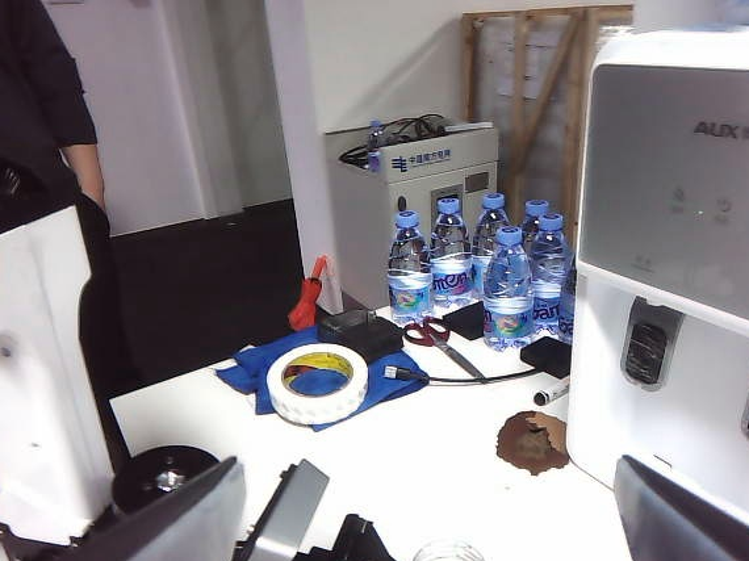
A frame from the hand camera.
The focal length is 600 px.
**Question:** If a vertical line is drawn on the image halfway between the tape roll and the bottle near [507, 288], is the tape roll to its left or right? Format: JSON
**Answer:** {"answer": "left"}

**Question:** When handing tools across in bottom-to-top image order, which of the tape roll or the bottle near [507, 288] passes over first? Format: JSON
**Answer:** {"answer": "the tape roll"}

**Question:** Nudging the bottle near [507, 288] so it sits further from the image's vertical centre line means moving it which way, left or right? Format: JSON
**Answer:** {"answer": "right"}

